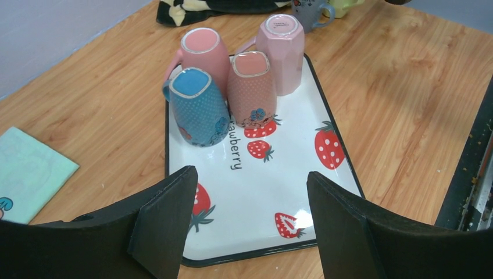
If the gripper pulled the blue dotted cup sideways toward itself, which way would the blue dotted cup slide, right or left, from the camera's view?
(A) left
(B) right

(B) right

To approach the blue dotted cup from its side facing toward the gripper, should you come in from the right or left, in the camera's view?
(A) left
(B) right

(B) right

